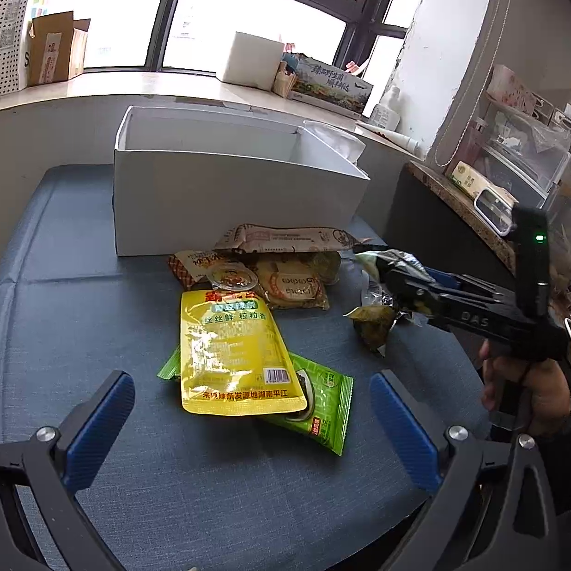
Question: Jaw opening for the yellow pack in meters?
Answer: about 0.083 meters

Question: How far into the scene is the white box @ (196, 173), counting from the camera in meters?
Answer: about 0.242 meters

